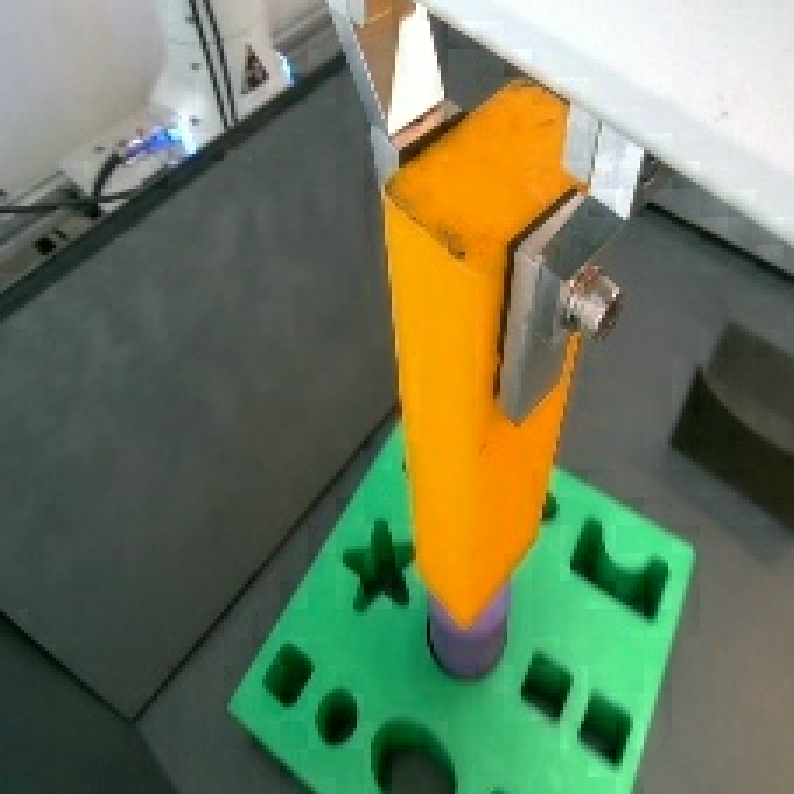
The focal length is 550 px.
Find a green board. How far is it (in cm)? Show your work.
Pixel: (543, 753)
Endpoints: (279, 621), (647, 721)
Size in the image = √((647 − 279)² + (721 − 621)²) = 381 px
Real size ≈ 24.0 cm
Depth = focal length × real size / size in the image = 550 × 24.0 / 381 = 34.6 cm
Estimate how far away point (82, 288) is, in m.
0.369
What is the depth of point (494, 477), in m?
0.186
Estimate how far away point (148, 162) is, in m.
0.619
